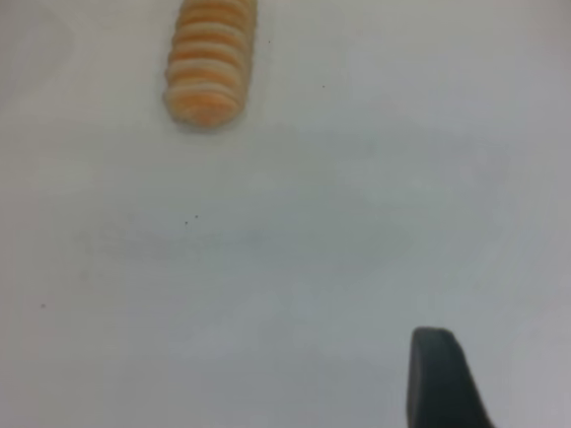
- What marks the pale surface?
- It has a few tiny dark specks scattered on it.
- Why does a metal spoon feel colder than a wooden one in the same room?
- Metal conducts heat away from your hand faster than wood does.
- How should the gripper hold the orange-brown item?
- Gently, by its sides, without squeezing hard.
- camera to the bread at <210, 53> distance pls
Roughly is fine.
- ~47 centimeters
- Where along the depth axis is the point at <318, 111>, counting from the camera? Roughly is fine.
- ~50 centimeters
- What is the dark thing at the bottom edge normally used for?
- It looks like a gripper finger, which is used for grasping and holding objects.
